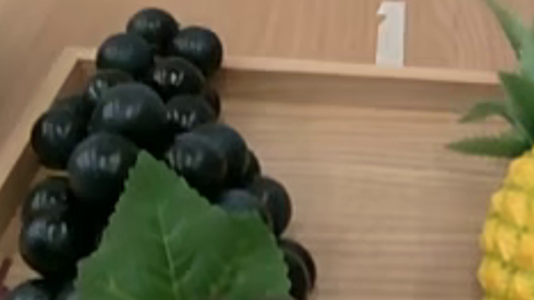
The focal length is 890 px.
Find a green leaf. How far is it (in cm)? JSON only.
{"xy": [175, 266], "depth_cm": 22.4}
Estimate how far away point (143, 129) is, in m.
0.253
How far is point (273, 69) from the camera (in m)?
0.346
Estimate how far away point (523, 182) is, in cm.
24.2
